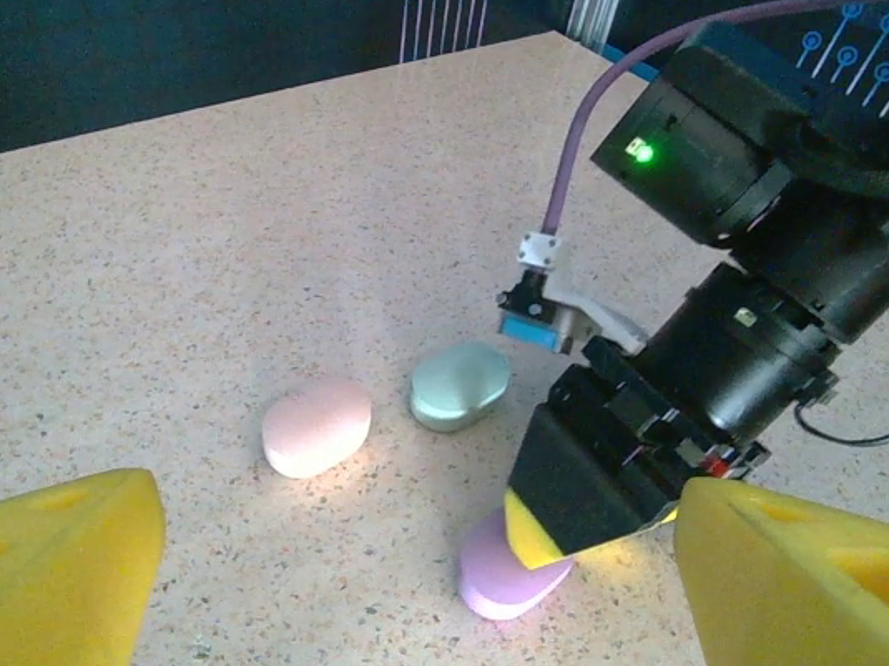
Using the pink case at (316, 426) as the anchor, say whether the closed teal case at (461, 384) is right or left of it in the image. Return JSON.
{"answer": "right"}
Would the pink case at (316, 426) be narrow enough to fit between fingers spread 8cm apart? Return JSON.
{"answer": true}
